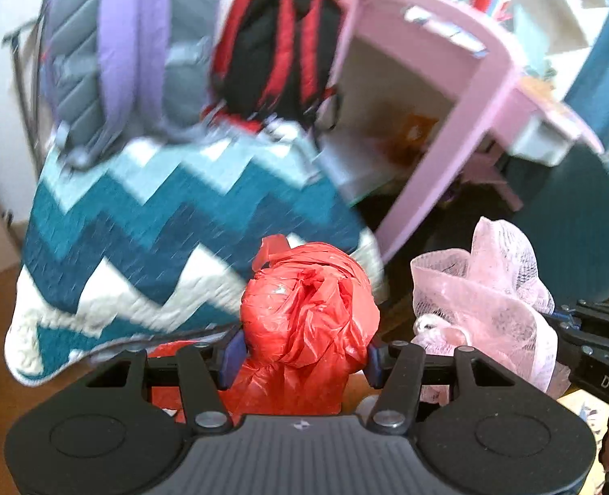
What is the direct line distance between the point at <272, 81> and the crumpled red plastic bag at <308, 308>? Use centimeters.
60.8
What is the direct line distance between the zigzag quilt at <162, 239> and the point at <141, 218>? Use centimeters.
5.7
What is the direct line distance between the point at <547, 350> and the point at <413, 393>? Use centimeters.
9.6
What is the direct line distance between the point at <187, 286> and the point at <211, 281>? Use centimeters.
3.5
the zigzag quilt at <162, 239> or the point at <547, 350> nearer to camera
point at <547, 350>
